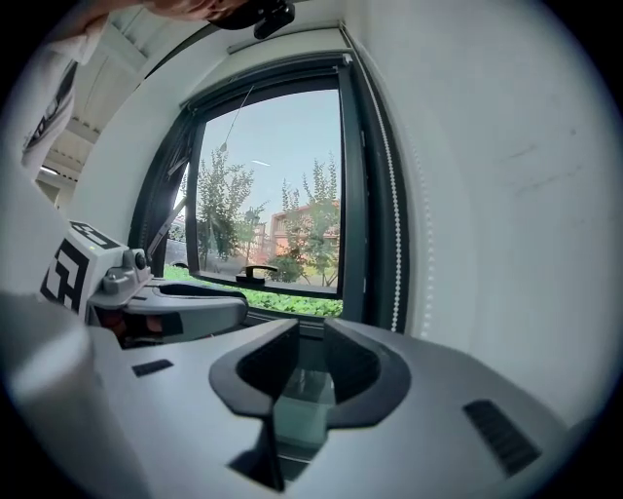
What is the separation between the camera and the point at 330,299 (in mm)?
459

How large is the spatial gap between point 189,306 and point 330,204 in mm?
409

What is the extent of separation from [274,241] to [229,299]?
0.366 meters

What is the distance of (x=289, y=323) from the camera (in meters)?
0.098

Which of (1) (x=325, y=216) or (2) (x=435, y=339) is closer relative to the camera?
(2) (x=435, y=339)

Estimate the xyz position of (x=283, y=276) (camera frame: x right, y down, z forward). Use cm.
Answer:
(-9.4, 9.8, 48.5)

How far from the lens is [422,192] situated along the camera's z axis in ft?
0.455

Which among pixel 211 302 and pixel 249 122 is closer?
pixel 211 302

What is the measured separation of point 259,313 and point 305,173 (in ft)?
1.339

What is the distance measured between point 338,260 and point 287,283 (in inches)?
7.35

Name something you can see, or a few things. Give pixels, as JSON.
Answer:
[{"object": "pale bar", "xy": [282, 41]}]

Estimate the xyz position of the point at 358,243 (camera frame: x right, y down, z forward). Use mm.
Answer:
(71, -6, 216)

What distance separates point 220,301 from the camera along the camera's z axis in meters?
0.115

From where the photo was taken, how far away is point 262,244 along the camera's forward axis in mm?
492

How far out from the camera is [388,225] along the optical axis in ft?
0.587

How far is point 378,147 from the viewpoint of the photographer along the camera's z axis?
0.197 meters

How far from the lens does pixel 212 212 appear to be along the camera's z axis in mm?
527

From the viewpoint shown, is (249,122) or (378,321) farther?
(249,122)
